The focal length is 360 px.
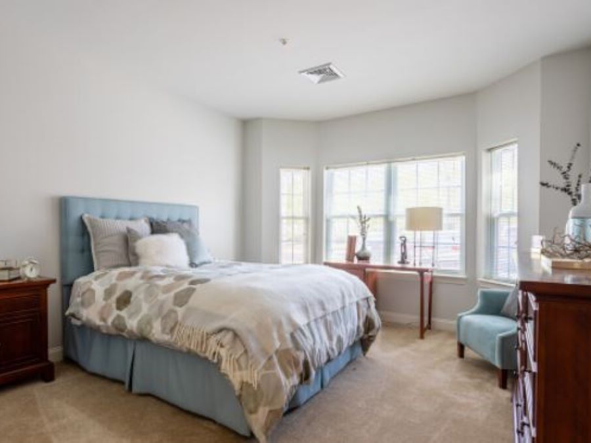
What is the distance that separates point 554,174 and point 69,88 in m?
4.34

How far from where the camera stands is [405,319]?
4.57 metres

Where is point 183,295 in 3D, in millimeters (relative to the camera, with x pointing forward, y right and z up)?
(2233, -711, -470)

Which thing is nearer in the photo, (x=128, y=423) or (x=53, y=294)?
(x=128, y=423)

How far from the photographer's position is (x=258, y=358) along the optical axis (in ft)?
6.00

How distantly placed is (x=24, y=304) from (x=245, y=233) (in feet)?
9.66

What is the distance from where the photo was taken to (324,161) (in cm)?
516

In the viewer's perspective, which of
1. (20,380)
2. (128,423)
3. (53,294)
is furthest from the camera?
(53,294)

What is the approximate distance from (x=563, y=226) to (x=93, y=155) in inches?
168

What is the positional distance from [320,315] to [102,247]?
200cm

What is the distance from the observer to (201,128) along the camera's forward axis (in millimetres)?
4479

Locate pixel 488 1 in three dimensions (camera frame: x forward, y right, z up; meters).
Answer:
(2.49, 1.29, 1.48)

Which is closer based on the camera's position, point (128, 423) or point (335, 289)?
point (128, 423)

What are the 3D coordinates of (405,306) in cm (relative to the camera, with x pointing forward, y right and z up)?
(459, 137, -106)

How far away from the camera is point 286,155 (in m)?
5.07

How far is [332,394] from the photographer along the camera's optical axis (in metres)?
2.57

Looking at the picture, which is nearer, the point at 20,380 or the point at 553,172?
the point at 20,380

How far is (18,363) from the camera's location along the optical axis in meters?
2.42

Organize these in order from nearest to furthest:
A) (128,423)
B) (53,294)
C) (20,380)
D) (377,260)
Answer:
(128,423), (20,380), (53,294), (377,260)

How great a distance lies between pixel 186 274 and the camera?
100 inches

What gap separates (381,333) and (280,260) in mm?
1660

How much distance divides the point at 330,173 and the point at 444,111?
1637 millimetres

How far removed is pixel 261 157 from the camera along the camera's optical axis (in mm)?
4950
